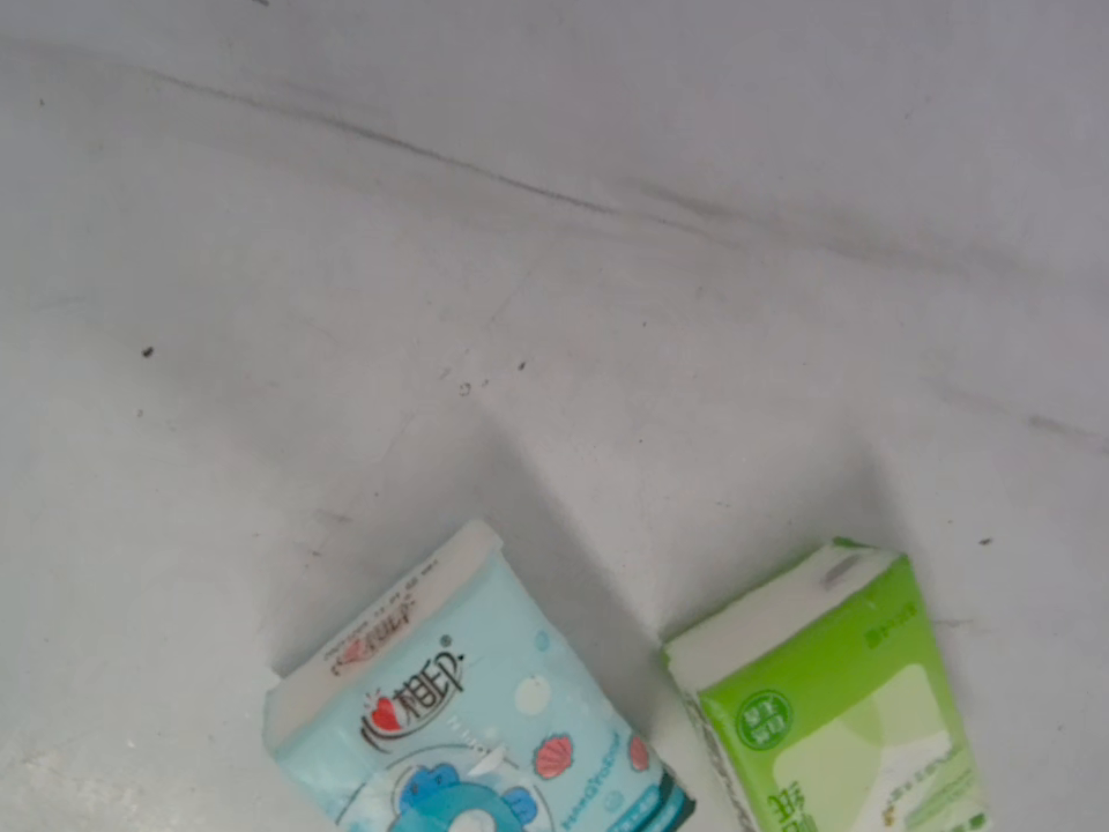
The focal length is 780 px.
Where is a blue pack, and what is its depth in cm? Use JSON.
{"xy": [446, 733], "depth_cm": 13.8}
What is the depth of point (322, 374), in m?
0.146
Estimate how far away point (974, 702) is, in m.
0.211
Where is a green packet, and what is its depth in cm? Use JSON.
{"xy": [809, 675], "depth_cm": 15.8}
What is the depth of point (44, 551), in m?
0.139
